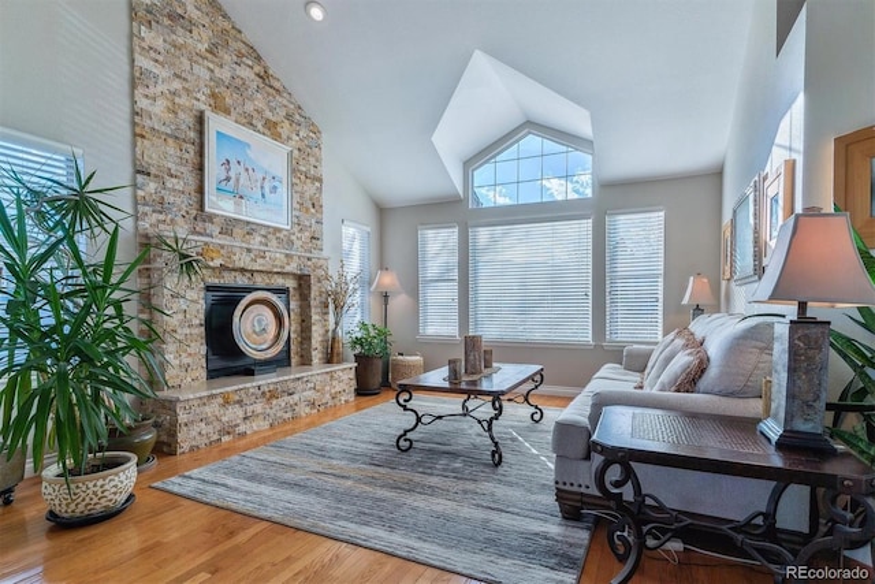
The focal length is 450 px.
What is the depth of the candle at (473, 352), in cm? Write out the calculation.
Edges: (472, 334), (474, 375)
True size: about 34.2 cm
Size in pixels = sqrt((474 - 472)^2 + (375 - 334)^2) = 41 px
Distance from the camera = focal length * true size / size in pixels = 450 * 34.2 / 41 = 375.4 cm
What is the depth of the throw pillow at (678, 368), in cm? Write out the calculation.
Edges: (651, 391), (703, 347)
True size: about 35.9 cm
Size in pixels = sqrt((703 - 651)^2 + (391 - 347)^2) = 68 px
Distance from the camera = focal length * true size / size in pixels = 450 * 35.9 / 68 = 237.6 cm
